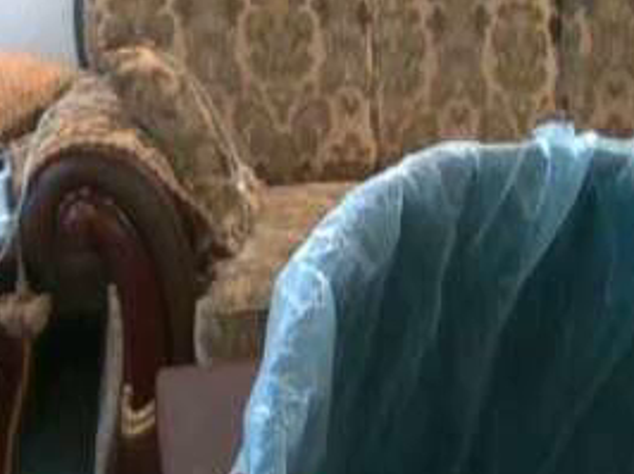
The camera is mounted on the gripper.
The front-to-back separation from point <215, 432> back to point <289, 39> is 1.1 metres.
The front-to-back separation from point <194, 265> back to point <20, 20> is 0.6 metres.
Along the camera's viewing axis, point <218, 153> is 1.6 metres out.
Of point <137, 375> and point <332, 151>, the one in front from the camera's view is point <137, 375>.
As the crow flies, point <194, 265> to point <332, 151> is 0.6 metres.
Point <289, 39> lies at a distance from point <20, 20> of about 0.8 metres.
